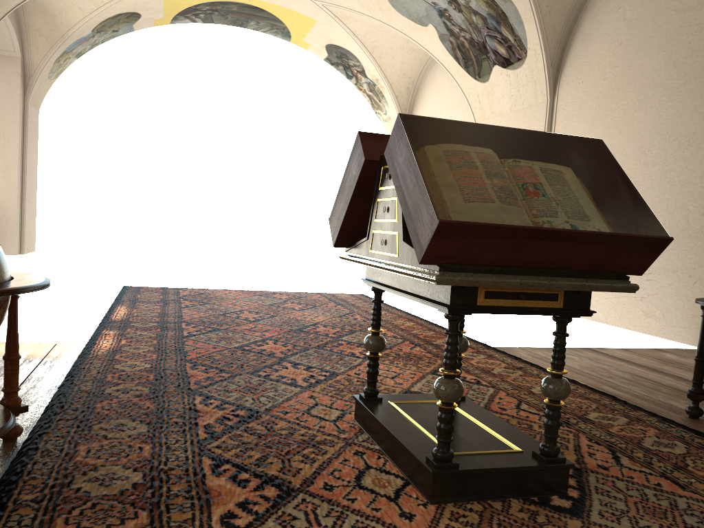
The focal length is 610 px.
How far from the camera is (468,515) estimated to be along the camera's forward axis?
293cm

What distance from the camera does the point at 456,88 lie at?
1659 centimetres

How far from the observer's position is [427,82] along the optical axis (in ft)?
60.6

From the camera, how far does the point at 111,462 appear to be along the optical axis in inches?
129

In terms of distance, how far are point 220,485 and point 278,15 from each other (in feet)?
56.6

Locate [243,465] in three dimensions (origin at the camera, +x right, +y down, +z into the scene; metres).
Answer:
(-0.60, 1.04, 3.35)

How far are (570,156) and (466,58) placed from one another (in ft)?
39.5

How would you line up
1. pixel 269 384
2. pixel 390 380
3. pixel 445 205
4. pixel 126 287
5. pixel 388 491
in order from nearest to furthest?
pixel 445 205 < pixel 388 491 < pixel 269 384 < pixel 390 380 < pixel 126 287

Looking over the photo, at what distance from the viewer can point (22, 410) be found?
11.6ft

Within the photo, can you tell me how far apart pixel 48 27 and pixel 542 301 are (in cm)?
1690

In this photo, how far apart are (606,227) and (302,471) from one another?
2.02m

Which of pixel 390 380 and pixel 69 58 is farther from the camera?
pixel 69 58

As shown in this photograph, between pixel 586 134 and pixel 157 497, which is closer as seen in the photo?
pixel 157 497

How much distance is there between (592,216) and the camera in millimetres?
2921

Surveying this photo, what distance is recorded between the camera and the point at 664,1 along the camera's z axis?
9.62m

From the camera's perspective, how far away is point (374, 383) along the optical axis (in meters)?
4.19

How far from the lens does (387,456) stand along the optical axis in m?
3.63

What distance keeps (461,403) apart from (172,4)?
16.5 m

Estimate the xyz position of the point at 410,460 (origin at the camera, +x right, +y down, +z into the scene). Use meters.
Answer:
(0.32, 1.00, 3.30)

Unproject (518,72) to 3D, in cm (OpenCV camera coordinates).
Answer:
(353, -432, 1292)

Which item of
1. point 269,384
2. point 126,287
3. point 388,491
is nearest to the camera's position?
point 388,491

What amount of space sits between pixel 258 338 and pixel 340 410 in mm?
2717
